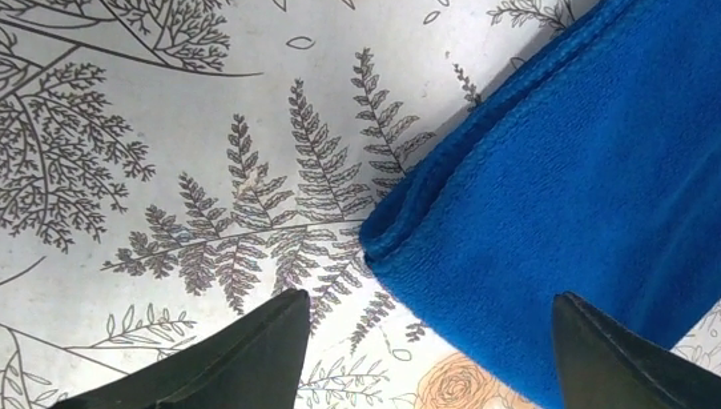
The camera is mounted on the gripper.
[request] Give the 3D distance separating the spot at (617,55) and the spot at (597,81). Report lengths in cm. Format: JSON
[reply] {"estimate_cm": 1.0}
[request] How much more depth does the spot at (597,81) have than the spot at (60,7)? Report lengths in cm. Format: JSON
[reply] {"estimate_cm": 3.3}
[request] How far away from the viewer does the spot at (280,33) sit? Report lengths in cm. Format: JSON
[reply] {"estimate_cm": 14.8}
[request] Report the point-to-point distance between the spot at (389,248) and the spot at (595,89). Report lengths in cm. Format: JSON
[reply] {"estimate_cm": 7.8}
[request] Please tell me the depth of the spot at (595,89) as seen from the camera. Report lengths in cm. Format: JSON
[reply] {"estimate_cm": 16.7}
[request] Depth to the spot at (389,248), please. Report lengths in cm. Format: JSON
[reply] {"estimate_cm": 16.4}
